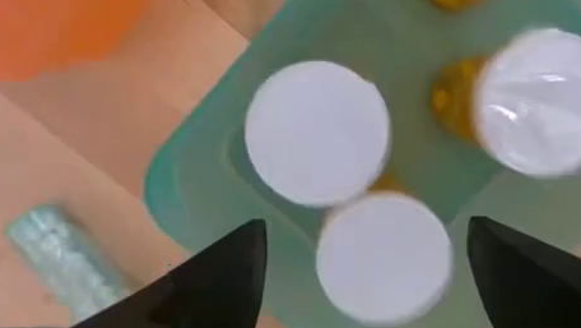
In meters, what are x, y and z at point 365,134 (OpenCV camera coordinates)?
(0.024, -0.009, 0.130)

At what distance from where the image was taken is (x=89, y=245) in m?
0.22

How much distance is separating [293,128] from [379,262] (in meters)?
0.05

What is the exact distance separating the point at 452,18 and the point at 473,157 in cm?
6.6

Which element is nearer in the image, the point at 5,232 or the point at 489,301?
the point at 489,301

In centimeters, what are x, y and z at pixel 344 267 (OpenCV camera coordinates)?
(1.8, 3.4, 13.7)

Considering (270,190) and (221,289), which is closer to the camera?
(221,289)

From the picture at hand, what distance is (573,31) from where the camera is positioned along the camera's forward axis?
0.589ft

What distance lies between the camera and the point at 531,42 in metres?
0.12

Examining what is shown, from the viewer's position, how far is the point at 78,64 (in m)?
0.20

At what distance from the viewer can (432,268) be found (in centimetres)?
13.4

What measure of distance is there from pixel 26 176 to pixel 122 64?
7.4 cm

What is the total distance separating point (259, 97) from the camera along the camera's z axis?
0.13m

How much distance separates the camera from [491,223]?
0.10 metres

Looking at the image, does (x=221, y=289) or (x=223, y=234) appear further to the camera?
(x=223, y=234)

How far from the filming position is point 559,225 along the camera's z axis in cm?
19.6

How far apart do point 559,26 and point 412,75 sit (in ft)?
0.24

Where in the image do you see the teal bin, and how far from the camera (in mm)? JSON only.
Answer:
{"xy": [187, 181], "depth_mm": 208}
